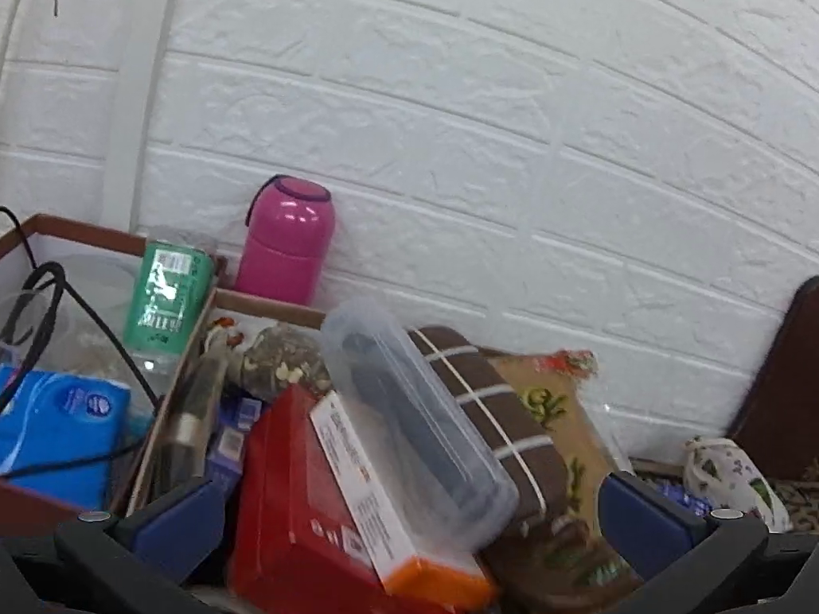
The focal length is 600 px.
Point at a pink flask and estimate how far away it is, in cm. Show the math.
Position in the image: (286, 242)
Edge pixels: (245, 229), (328, 250)
Size in the image = √((328 - 245)² + (250 - 229)²) = 86 px
Physical size ≈ 6.3 cm
Depth = focal length · physical size / size in the image = 600 · 6.3 / 86 = 44.0 cm
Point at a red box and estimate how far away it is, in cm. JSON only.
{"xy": [302, 514], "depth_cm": 22.4}
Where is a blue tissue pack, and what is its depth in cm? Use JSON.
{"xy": [46, 425], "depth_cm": 29.6}
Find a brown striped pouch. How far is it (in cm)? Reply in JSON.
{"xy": [492, 402], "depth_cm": 29.5}
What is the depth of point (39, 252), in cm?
43.1
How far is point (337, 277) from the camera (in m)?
0.498
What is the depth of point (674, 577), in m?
0.076
